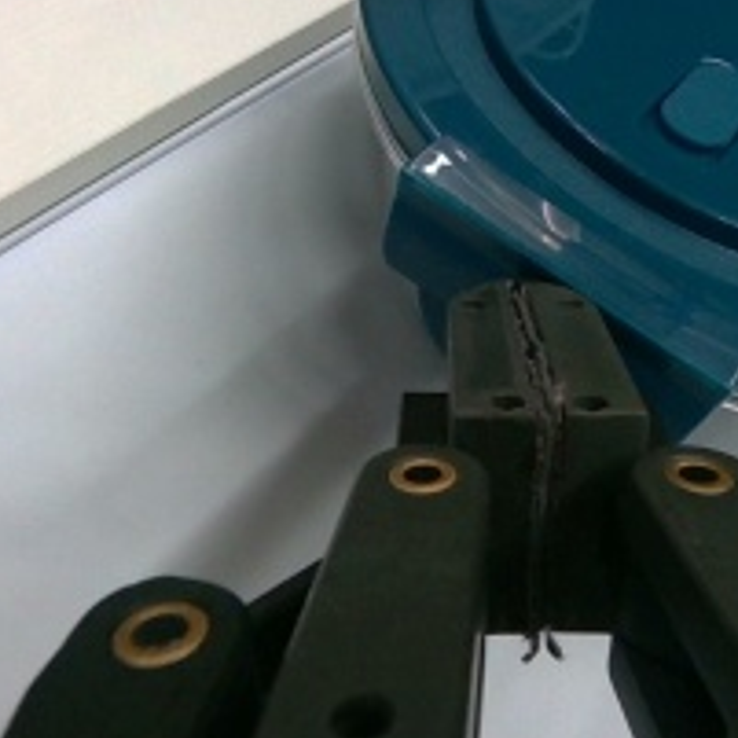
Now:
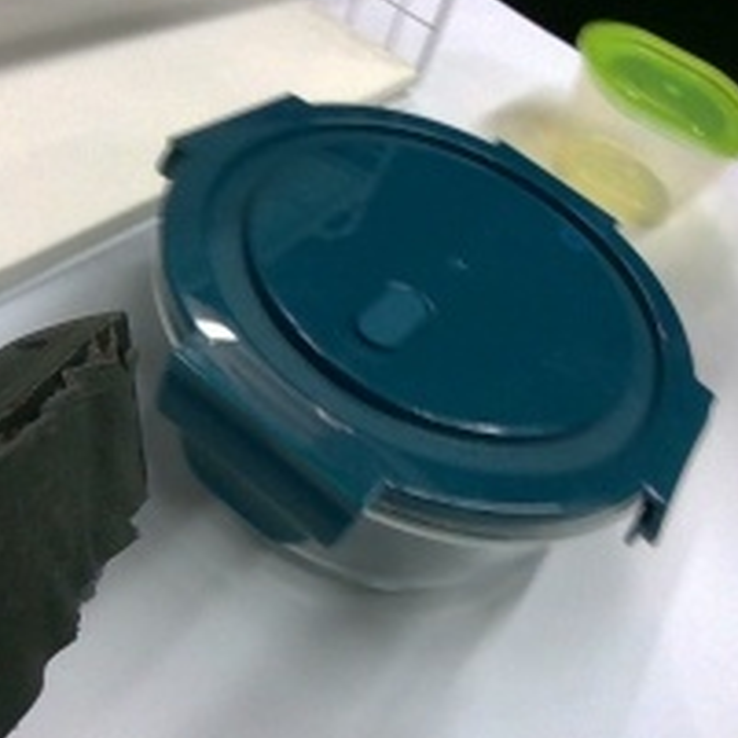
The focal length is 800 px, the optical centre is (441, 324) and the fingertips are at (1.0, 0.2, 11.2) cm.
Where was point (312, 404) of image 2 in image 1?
[620, 236]
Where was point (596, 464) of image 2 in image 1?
out of view
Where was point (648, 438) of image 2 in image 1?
out of view
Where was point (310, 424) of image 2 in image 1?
[623, 265]
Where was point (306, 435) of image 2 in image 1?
[622, 281]
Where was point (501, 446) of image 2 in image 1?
out of view
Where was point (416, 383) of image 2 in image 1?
out of view
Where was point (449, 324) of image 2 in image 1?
out of view
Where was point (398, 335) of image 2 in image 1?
[723, 131]
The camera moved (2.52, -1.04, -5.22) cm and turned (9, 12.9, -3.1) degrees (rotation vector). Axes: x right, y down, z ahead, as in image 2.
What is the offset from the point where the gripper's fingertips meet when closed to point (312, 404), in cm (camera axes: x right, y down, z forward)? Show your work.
Match in image 1: (620, 236)
Lens distortion: small
Corrected for the turn = (620, 236) rotated by (-9, -12.9, 3.1) degrees = (437, 368)
Shift in x = 437 − 312 = 125 px
Pixels from centre = 437 − 441 = -4 px
Depth = (focal length × move right − pixels from centre × move ahead) / shift = (800 × 2.52 − (-4) × (-5.22)) / 125 = (2016 − 20.88) / 125 = 1995.12 / 125 = 16.0 cm
Right of the camera = (x − centre x) × depth / focal length = (312 − 441) × 16.0 / 800 = -2.6 cm
Down from the camera = (y − centre y) × depth / focal length = (404 − 324) × 16.0 / 800 = 1.6 cm
Offset = (right, down, depth) − fingertips = (-2.6, 1.6, 16.0) − (1.0, 0.2, 11.2) = (-3.6, 1.4, 4.8) cm
Would the fingertips close on that exact spot? no
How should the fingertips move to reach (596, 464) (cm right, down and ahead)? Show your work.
Match in image 1: out of view, so can't triangulate
Depth ≈ 18.1 cm
Right of the camera = (x − centre x) × depth / focal length = (596 − 441) × 18.1 / 800 = 3.5 cm
Down from the camera = (y − centre y) × depth / focal length = (464 − 324) × 18.1 / 800 = 3.2 cm
Offset = (right, down, depth) − fingertips = (3.5, 3.2, 18.1) − (1.0, 0.2, 11.2) = (2.5, 3.0, 6.9) cm
Would the fingertips close on that exact spot? no
